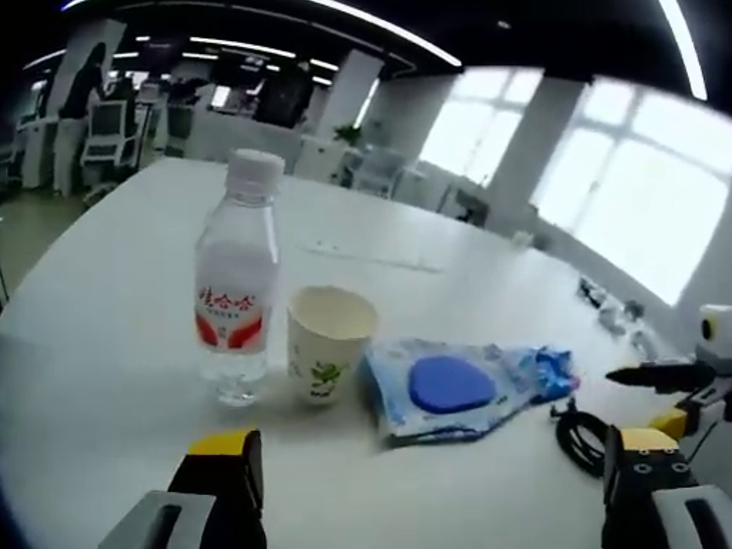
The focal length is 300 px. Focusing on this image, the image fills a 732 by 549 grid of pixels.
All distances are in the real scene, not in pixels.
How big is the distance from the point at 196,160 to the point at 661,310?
2788 millimetres

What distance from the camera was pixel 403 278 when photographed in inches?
20.50

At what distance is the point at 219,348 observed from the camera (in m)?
0.172

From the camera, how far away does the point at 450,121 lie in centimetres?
372.8

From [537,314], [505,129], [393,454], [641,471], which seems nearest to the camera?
[641,471]

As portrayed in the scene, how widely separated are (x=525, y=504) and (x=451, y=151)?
4.025m

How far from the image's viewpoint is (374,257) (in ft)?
1.846

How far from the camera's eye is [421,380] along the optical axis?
0.282 m

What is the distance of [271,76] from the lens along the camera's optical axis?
2148mm

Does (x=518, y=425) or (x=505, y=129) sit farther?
(x=505, y=129)

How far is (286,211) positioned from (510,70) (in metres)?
3.845

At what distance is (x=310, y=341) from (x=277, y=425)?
0.246 ft

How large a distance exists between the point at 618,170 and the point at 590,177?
29.1 cm

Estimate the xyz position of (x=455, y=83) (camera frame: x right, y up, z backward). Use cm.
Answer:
(117.6, 289.8, -373.8)

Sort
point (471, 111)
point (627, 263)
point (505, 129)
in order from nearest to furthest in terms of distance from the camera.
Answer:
point (627, 263), point (505, 129), point (471, 111)

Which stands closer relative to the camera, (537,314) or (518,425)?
(518,425)

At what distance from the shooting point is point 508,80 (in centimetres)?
290.7

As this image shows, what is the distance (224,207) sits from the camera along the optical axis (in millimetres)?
149

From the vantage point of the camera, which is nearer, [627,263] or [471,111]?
[627,263]

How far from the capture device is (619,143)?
1756 millimetres

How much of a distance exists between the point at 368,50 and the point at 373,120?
147.6 cm

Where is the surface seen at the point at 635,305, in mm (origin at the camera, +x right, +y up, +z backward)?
(1395, -132, -1115)

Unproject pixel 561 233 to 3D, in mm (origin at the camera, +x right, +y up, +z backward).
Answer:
(1690, 406, -2251)
